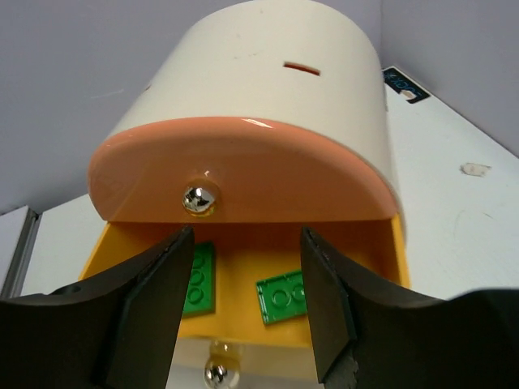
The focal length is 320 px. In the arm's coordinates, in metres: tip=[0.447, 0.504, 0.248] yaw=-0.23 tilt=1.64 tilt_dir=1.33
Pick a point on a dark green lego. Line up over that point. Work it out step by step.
Dark green lego: pixel (281, 292)
Where the gripper would land: (290, 327)
Error right in the picture ≈ -0.004 m
Error up in the picture ≈ 0.026 m
Picture right, in the arm's axes = (cos(yaw), sin(yaw)) = (cos(-0.23), sin(-0.23)) = (0.974, -0.228)
Picture up, in the arm's axes = (-sin(yaw), cos(yaw)) = (0.228, 0.974)
Move = error right × picture right + error up × picture up = -0.004 × (0.974, -0.228) + 0.026 × (0.228, 0.974) = (0.002, 0.026) m
Goal = tip + move = (0.447, 0.504) + (0.002, 0.026) = (0.449, 0.530) m
Distance to move = √(0.002² + 0.026²) = 0.026 m
Lined up before the move (within 0.02 m)? 0.026 ≥ 0.02, so no
